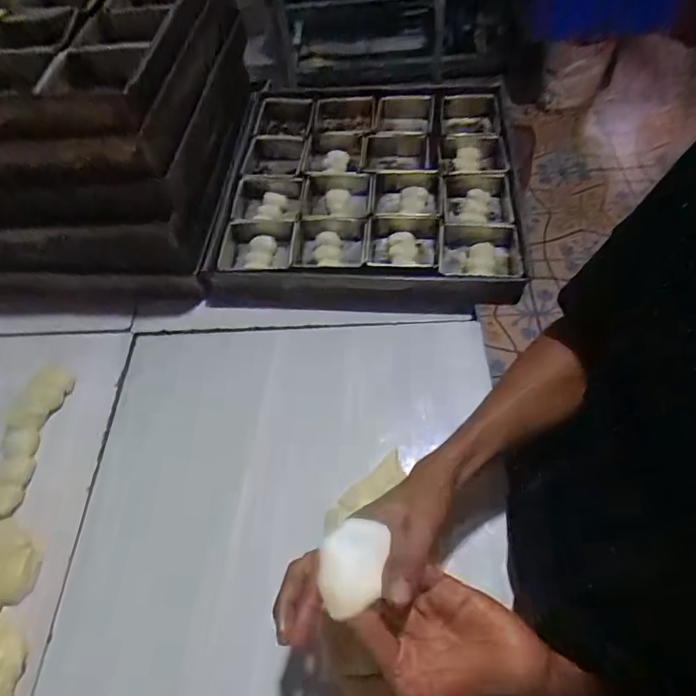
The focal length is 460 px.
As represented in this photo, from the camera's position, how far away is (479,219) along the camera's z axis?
0.723 meters

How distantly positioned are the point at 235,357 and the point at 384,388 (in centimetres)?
21.5

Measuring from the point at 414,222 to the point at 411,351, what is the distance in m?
0.211

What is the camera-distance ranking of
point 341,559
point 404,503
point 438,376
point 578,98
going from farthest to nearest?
point 578,98, point 438,376, point 404,503, point 341,559

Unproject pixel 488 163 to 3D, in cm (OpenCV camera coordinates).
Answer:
(25.8, -33.8, 84.6)

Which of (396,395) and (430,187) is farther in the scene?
(430,187)

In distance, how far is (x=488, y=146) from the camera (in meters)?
0.817

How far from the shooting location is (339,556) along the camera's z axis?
0.302 m

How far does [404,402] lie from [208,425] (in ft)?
0.904

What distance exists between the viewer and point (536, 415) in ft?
1.322

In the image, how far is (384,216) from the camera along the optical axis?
0.707 metres

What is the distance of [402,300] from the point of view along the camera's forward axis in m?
0.645

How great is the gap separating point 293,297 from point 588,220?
193.8 cm

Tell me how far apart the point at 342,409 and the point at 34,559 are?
40.3 cm

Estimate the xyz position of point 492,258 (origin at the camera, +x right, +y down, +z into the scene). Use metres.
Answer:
(0.218, -0.135, 0.697)

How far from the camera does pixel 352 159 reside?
33.02 inches

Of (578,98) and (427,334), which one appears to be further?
(578,98)

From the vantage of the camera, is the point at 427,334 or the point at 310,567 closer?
the point at 310,567

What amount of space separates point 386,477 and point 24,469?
0.448 m

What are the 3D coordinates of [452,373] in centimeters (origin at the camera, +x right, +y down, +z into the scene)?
(14.4, 3.6, 63.9)

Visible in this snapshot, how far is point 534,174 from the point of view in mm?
2234

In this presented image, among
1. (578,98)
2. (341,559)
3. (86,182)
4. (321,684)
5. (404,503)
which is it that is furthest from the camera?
(578,98)

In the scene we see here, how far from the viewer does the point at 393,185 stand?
0.774 metres
